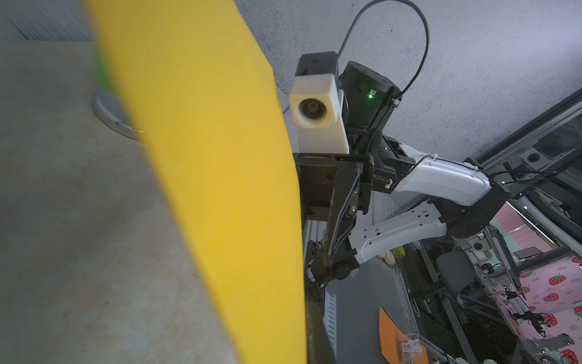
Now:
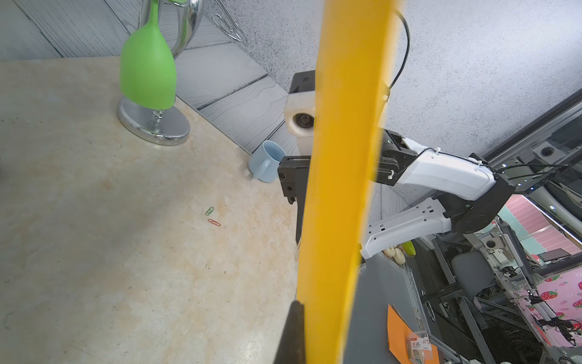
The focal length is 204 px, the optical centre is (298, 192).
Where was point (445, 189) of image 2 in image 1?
[441, 195]
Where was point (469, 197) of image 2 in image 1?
[465, 202]
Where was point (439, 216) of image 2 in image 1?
[435, 221]
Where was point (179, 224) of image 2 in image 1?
[164, 229]
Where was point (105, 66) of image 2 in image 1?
[78, 52]
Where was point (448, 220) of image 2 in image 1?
[444, 225]
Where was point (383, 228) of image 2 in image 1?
[378, 233]
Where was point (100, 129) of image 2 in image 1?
[72, 123]
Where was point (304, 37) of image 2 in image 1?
[299, 33]
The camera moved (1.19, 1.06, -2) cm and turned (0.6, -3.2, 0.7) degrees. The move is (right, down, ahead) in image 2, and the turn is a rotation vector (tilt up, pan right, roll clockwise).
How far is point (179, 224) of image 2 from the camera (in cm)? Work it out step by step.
Same point in image 1: (164, 229)
Lens distortion: small
Corrected for the turn = (164, 229) rotated by (-0.6, 3.2, -0.7) degrees = (180, 231)
Parallax in y = 231 - 224 = 7 px, too small to triangulate
Depth ≈ 39.8 cm
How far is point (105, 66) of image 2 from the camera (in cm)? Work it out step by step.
Same point in image 1: (78, 52)
Lens distortion: small, but non-square pixels can throw off triangulation
Depth ≈ 50.5 cm
